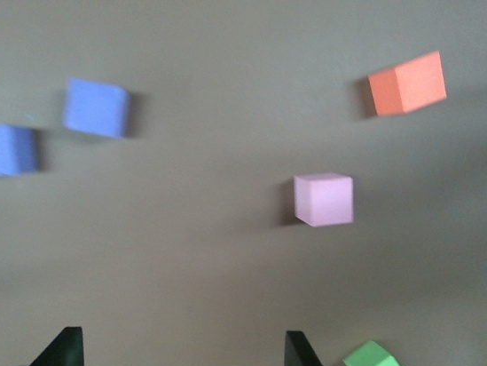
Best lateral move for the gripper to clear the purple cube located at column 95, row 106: right.
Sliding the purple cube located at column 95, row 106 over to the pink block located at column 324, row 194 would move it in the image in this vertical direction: down.
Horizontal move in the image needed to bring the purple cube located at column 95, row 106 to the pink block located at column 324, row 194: right.
